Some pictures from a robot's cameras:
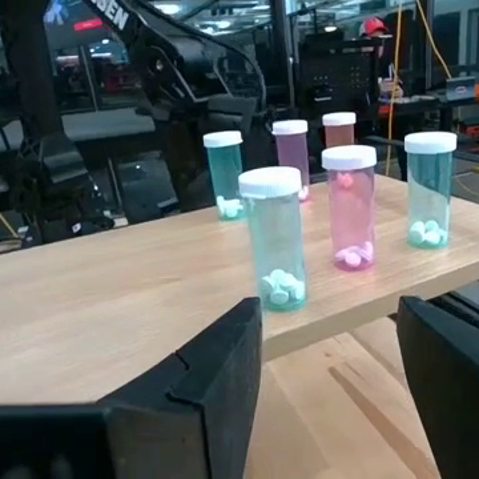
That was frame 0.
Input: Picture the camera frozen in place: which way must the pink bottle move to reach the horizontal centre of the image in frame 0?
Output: left
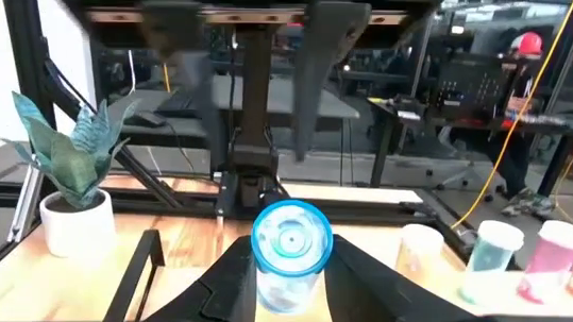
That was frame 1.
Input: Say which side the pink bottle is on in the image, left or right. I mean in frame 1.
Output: right
